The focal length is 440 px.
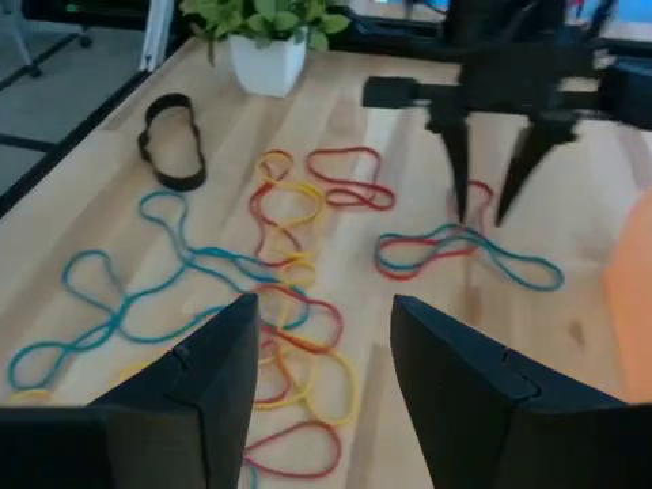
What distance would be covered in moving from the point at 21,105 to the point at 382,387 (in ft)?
8.352

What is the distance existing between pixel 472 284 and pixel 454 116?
0.117m

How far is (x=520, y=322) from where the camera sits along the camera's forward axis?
303 millimetres

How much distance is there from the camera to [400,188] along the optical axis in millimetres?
392

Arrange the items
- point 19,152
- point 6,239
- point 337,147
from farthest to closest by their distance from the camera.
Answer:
point 19,152, point 337,147, point 6,239

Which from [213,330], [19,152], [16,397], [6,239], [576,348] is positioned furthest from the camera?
[19,152]

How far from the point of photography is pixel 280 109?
1.560 ft

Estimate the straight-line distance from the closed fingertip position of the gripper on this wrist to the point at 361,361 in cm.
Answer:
17.8

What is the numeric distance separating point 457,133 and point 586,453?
27.3cm

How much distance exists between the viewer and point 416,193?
38.7 cm

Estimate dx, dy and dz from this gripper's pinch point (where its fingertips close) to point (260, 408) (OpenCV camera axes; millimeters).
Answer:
(-40, 77, 144)

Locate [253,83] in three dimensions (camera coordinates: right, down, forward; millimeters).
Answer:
(-81, -178, 483)

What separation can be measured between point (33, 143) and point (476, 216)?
213.3cm

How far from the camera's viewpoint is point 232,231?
1.143 ft

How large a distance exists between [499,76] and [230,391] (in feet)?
0.872

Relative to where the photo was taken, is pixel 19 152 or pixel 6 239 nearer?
pixel 6 239

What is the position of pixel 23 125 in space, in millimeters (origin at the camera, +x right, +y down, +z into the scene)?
(-1433, -565, 1978)

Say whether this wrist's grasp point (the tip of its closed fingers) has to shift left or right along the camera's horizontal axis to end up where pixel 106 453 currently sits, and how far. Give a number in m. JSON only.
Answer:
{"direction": "left", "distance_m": 0.019}

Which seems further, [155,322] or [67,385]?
[155,322]

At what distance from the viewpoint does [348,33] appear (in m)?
0.565

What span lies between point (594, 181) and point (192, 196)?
1.156 feet

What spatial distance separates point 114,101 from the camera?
1.569 ft

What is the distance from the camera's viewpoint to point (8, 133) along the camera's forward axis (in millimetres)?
1931

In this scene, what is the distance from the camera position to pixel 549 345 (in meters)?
0.291

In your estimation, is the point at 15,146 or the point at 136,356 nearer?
the point at 136,356

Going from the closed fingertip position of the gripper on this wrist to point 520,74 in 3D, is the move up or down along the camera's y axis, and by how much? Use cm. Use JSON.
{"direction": "up", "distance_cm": 11.1}

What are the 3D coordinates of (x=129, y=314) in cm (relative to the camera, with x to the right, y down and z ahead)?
(-13.4, 4.8, 29.3)
